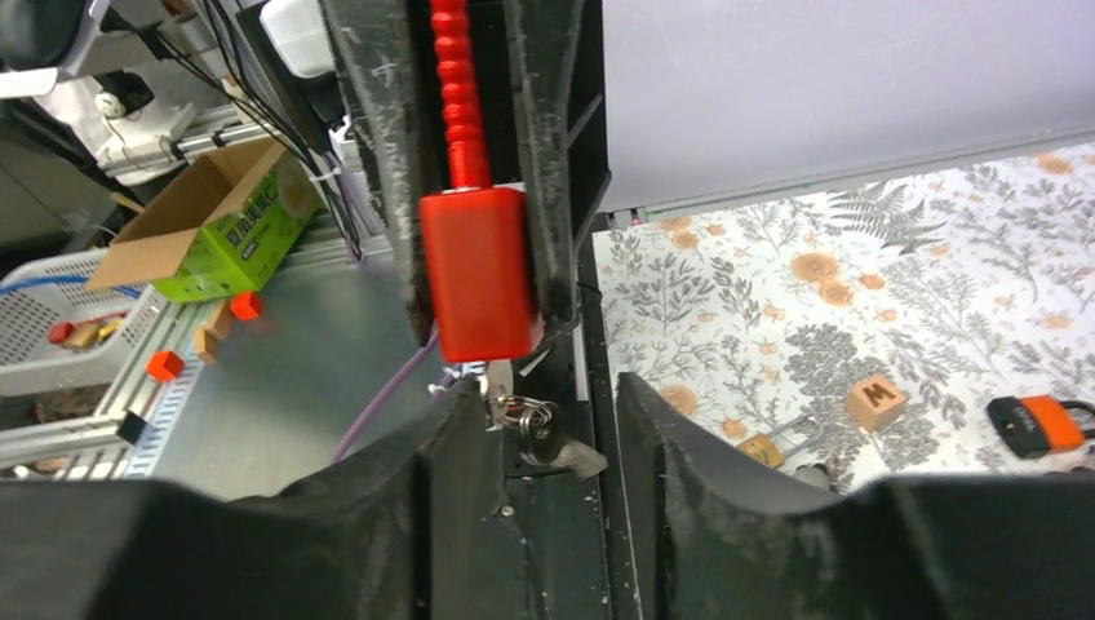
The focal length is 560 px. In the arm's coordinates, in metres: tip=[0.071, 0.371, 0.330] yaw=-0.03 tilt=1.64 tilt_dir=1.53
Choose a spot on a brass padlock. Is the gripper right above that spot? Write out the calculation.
Brass padlock: pixel (762, 442)
Where the gripper would land: (549, 384)
Offset right in the picture ≈ 0.109 m
Offset up in the picture ≈ 0.150 m, after correcting for the viewing angle (in raw pixels, the point is below the landing spot)
Picture right, in the arm's axes = (cos(yaw), sin(yaw)) = (cos(-0.03), sin(-0.03)) = (1.000, -0.030)
Picture up, in the arm's axes = (-sin(yaw), cos(yaw)) = (0.030, 1.000)
Move = offset right · picture right + offset up · picture up = 0.109 · (1.000, -0.030) + 0.150 · (0.030, 1.000) = (0.114, 0.147) m
Target = tip + move = (0.071, 0.371) + (0.114, 0.147) = (0.185, 0.518) m
Length of the move = √(0.114² + 0.147²) = 0.186 m
Lined up (within 0.02 m)? 0.186 ≥ 0.02, so no
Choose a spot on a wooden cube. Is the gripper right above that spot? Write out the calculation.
Wooden cube: pixel (876, 399)
Where the gripper would land: (549, 384)
Offset right in the picture ≈ 0.199 m
Offset up in the picture ≈ 0.165 m, after correcting for the viewing angle (in raw pixels, the point is below the landing spot)
Picture right, in the arm's axes = (cos(yaw), sin(yaw)) = (cos(-0.03), sin(-0.03)) = (1.000, -0.030)
Picture up, in the arm's axes = (-sin(yaw), cos(yaw)) = (0.030, 1.000)
Move = offset right · picture right + offset up · picture up = 0.199 · (1.000, -0.030) + 0.165 · (0.030, 1.000) = (0.204, 0.159) m
Target = tip + move = (0.071, 0.371) + (0.204, 0.159) = (0.275, 0.530) m
Length of the move = √(0.204² + 0.159²) = 0.259 m
Lined up (within 0.02 m)? 0.259 ≥ 0.02, so no
